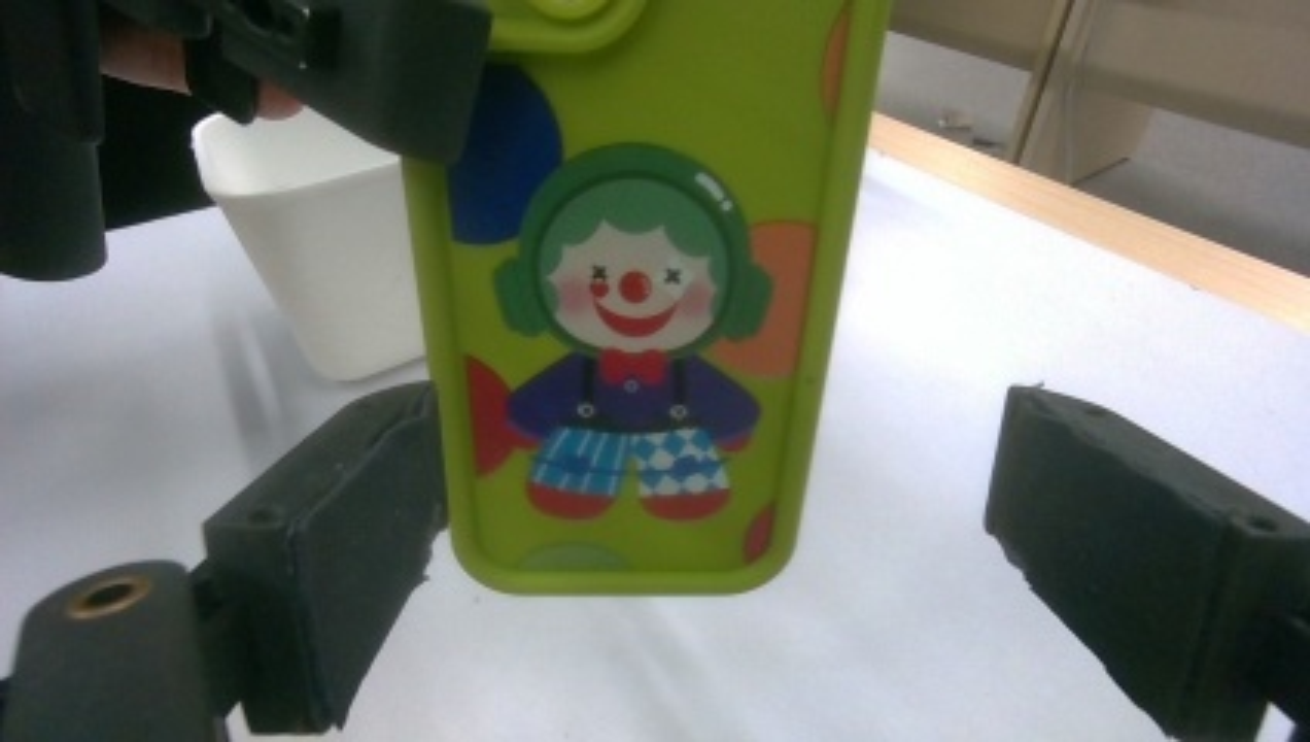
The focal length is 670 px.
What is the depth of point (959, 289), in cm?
33.4
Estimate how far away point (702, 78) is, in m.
0.101
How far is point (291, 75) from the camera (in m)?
0.096
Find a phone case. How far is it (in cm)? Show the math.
Pixel: (628, 227)
Edge pixels: (421, 296), (835, 296)
Apparent size = 835 - 421 = 414 px
Actual size ≈ 7.0 cm
Depth = focal length × actual size / apparent size = 670 × 7.0 / 414 = 11.3 cm
